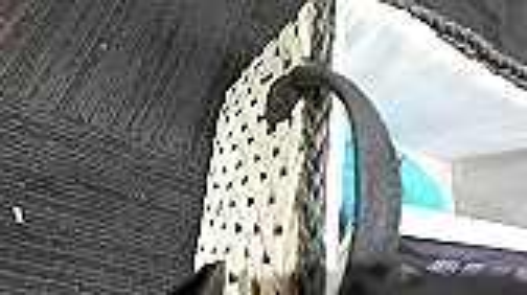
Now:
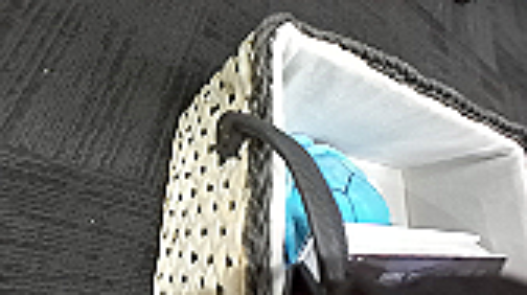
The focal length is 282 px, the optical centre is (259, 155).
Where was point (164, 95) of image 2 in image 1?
[212, 76]
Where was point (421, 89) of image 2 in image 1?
[493, 67]
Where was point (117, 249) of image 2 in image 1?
[164, 224]
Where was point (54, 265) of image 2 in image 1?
[106, 235]
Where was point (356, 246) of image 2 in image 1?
[420, 233]
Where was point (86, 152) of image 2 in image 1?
[138, 126]
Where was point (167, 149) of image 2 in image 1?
[212, 128]
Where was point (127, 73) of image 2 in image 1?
[177, 51]
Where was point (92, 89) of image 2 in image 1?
[145, 65]
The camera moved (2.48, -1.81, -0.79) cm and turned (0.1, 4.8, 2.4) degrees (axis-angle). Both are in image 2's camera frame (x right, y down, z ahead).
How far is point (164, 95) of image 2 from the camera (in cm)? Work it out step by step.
Match in image 1: (212, 76)
Lens distortion: small
With the camera's turn undone = (212, 76) rotated by (-0.1, -4.8, -2.4) degrees = (184, 78)
Parallax in x = 184 − 164 = 20 px
Pixels from centre = 184 − 259 = -75 px
Depth = (focal length × move right − pixels from centre × move ahead) / parallax = (282 × 2.48 − (-75) × (-0.79)) / 20 = (699.36 − 59.25) / 20 = 640.11 / 20 = 32.0 cm
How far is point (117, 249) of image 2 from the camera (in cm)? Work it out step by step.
Match in image 1: (164, 224)
Lens distortion: small
With the camera's turn undone = (164, 224) rotated by (-0.1, -4.8, -2.4) degrees = (140, 231)
Parallax in x = 140 − 117 = 23 px
Pixels from centre = 140 − 259 = -119 px
Depth = (focal length × move right − pixels from centre × move ahead) / parallax = (282 × 2.48 − (-119) × (-0.79)) / 23 = (699.36 − 94.01) / 23 = 605.35 / 23 = 26.3 cm
